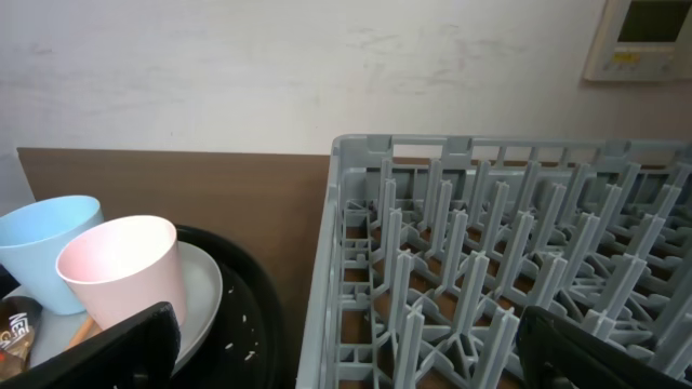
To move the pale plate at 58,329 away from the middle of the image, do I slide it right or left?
left

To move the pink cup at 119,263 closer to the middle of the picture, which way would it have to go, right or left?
right

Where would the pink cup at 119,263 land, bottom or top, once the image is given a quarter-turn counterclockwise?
bottom

